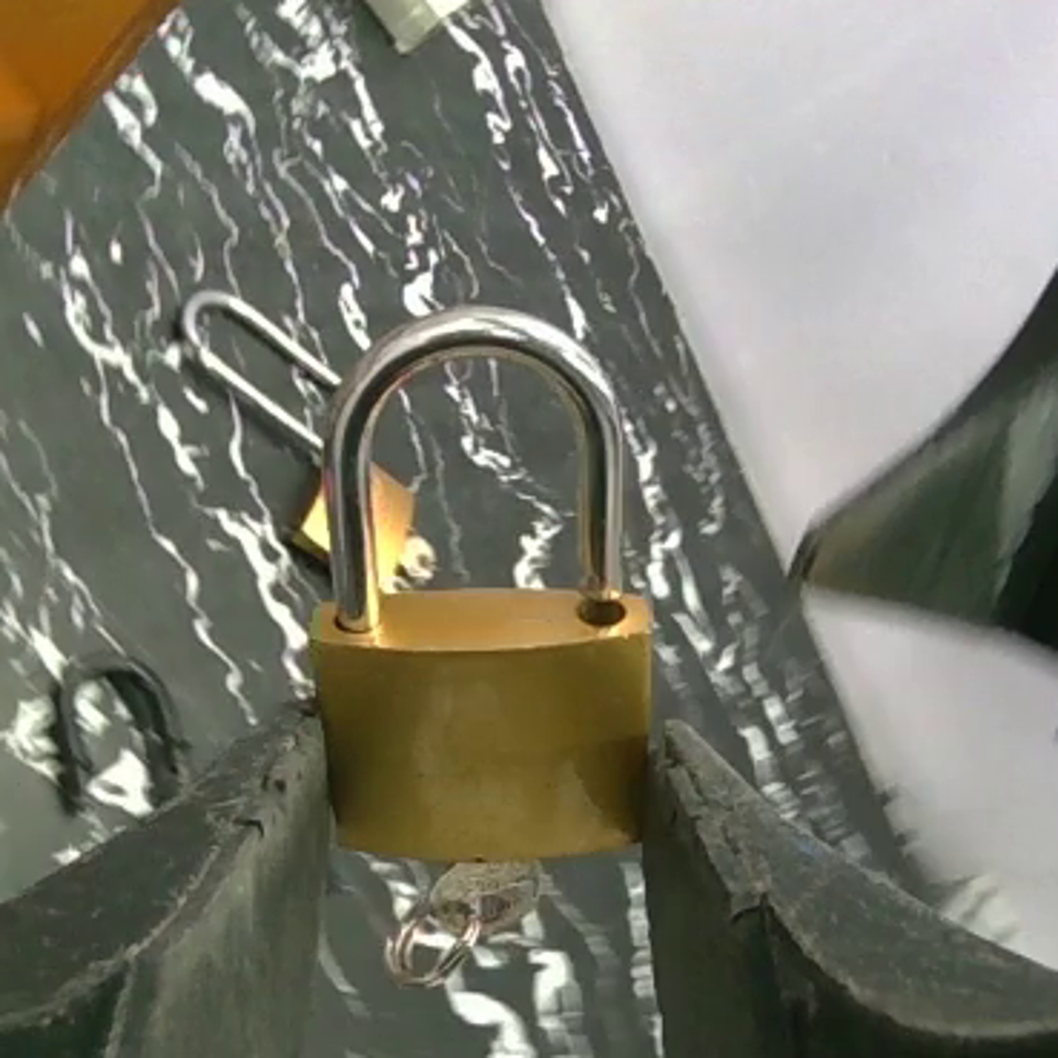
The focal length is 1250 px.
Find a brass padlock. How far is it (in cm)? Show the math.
Location: (480, 683)
Edges: (481, 308), (481, 858)
Size in the image = 858 - 308 = 550 px
Physical size ~ 6.0 cm
Depth = focal length * physical size / size in the image = 1250 * 6.0 / 550 = 13.6 cm
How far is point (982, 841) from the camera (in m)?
0.817
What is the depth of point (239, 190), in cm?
56.3
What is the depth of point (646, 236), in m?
0.816
